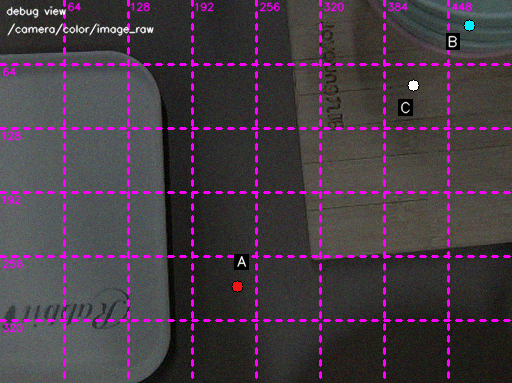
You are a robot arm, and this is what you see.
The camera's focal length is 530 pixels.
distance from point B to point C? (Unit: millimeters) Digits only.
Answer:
104
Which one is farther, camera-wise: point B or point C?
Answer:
point C
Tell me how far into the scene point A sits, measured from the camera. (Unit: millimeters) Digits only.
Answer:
368
